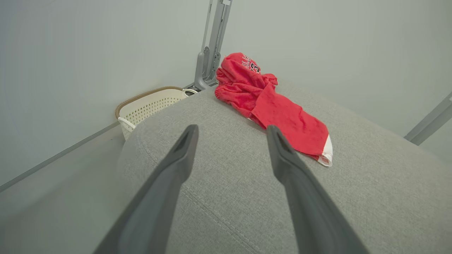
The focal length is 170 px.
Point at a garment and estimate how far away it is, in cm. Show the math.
Location: (279, 113)
Endpoints: (218, 68), (331, 145)
Apparent span = √((331 − 218)² + (145 − 68)²) = 137 px
Actual span ≈ 25.8 cm
Distance = focal length × actual span / apparent span = 170 × 25.8 / 137 = 32.0 cm
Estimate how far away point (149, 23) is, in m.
0.544
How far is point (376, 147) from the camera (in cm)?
33.1
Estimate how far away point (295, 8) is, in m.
0.712
